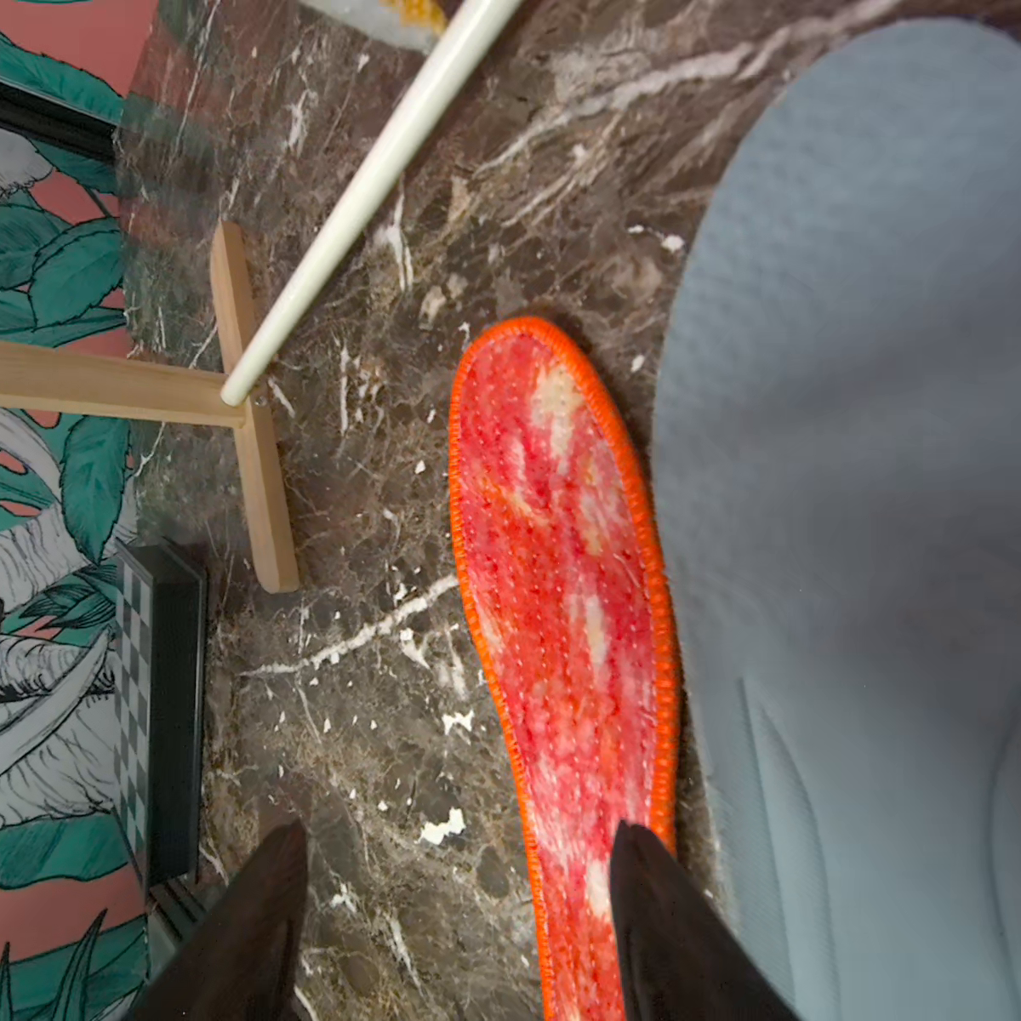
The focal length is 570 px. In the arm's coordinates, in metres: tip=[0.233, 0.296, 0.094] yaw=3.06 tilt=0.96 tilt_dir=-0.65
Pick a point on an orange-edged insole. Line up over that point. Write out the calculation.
Orange-edged insole: pixel (565, 593)
Going straight down, the gripper lands at: (682, 745)
Gap right in the image ≈ -0.039 m
Gap up in the image ≈ 0.032 m
Image right, in the arm's axes = (cos(yaw), sin(yaw)) = (cos(3.06), sin(3.06)) = (-0.997, 0.082)
Image up, in the arm's axes = (-sin(yaw), cos(yaw)) = (-0.082, -0.997)
Move = gap right × image right + gap up × image up = -0.039 × (-0.997, 0.082) + 0.032 × (-0.082, -0.997) = (0.036, -0.035) m
Target = tip + move = (0.233, 0.296) + (0.036, -0.035) = (0.269, 0.261) m
Distance to move = √(0.036² + (-0.035)²) = 0.050 m
Lined up to begin with (within 0.02 m)? 0.050 ≥ 0.02, so no
